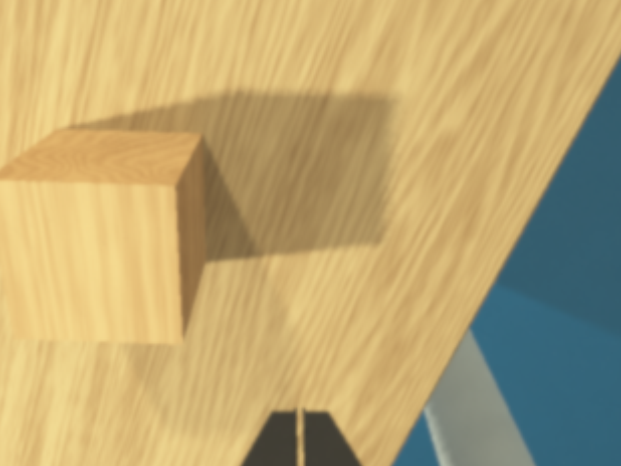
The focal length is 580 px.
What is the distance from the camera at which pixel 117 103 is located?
0.535 feet

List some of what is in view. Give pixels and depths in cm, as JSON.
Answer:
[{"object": "block", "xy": [101, 236], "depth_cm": 13.4}]

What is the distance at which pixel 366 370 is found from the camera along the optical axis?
0.676 feet

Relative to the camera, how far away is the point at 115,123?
0.543 feet

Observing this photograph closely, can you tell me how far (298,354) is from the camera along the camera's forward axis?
0.20 metres

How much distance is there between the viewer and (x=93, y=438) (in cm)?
21.7

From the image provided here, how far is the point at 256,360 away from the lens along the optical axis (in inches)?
8.00

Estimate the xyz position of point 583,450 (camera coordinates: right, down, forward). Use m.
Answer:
(0.665, 0.532, 1.495)

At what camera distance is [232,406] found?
0.21 m

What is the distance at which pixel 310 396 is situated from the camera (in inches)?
8.29
